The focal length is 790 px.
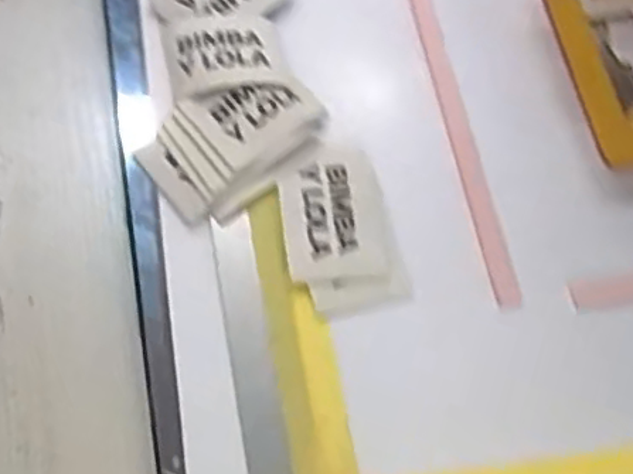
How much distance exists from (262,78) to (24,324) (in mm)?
142

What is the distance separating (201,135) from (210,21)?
0.181 feet

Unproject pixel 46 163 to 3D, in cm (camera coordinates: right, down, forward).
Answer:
(-12.0, -3.3, 33.7)

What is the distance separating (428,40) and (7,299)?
0.722 ft

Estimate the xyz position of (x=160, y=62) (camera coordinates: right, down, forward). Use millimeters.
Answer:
(-70, -78, 339)

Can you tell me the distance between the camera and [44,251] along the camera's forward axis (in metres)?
0.327

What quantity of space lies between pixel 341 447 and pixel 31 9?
24.3 cm

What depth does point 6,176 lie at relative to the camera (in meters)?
0.334

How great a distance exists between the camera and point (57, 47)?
0.353 metres

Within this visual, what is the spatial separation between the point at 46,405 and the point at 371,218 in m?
0.151

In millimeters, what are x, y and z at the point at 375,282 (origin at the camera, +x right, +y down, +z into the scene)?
(22, 17, 324)

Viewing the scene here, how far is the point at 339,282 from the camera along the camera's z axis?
0.321 meters

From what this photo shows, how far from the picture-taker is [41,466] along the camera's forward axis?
0.304 meters

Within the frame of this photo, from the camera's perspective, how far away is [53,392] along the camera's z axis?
1.028 feet

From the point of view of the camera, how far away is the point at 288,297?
31.7 centimetres

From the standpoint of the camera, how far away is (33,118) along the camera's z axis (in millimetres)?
340

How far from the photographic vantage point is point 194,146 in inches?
12.69
